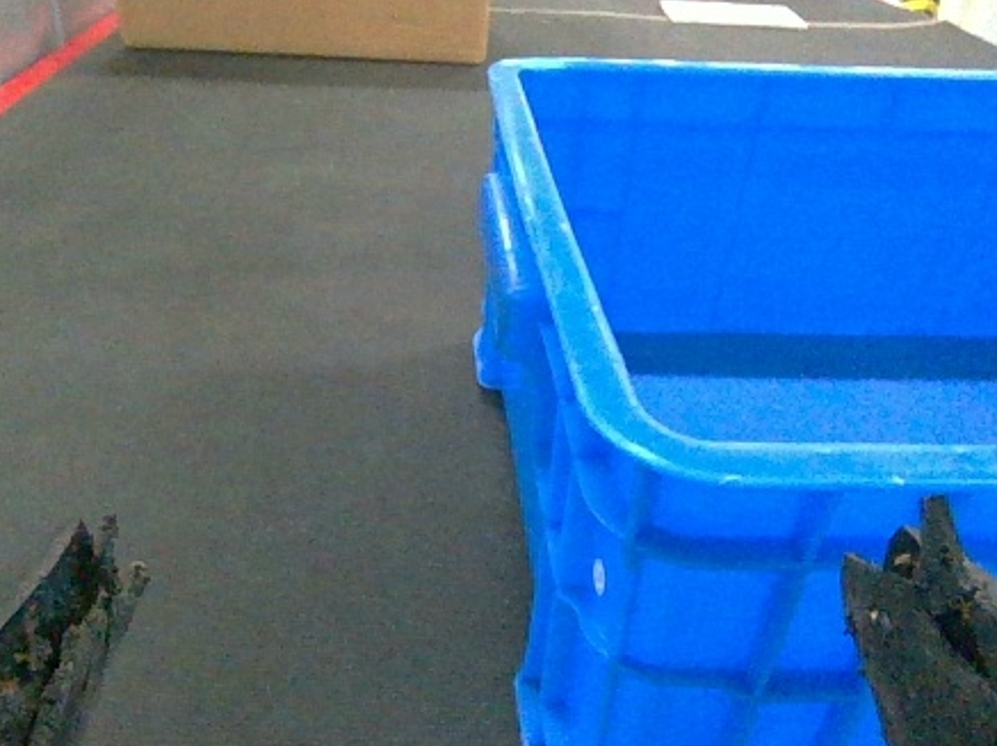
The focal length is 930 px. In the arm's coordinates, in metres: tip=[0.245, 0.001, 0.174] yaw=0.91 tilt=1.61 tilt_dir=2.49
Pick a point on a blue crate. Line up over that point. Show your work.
Blue crate: at (811, 471)
Spot straight below the gripper: below the image
Error right in the image ≈ 0.077 m
Error up in the image ≈ 0.085 m
Image right, in the arm's axes = (cos(yaw), sin(yaw)) = (cos(0.91), sin(0.91)) = (0.614, 0.790)
Image up, in the arm's axes = (-sin(yaw), cos(yaw)) = (-0.790, 0.614)
Move = error right × image right + error up × image up = 0.077 × (0.614, 0.790) + 0.085 × (-0.790, 0.614) = (-0.020, 0.113) m
New position = tip + move = (0.245, 0.001) + (-0.020, 0.113) = (0.225, 0.114) m
Length of the move = √((-0.020)² + 0.113²) = 0.115 m
Already lined up (within 0.02 m)? 0.115 ≥ 0.02, so no
